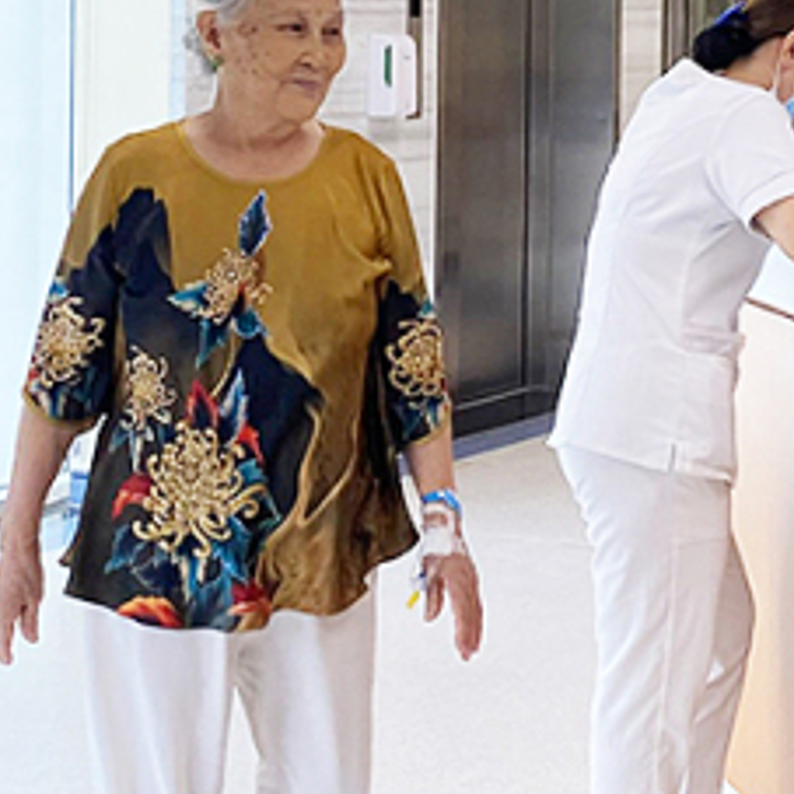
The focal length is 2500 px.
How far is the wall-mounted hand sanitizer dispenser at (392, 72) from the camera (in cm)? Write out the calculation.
Endpoints: (392, 34), (392, 120)
Physical size ≈ 32.6 cm
Size in pixels = 120 - 34 = 86 px
Distance = focal length · physical size / size in pixels = 2500 · 32.6 / 86 = 947.7 cm
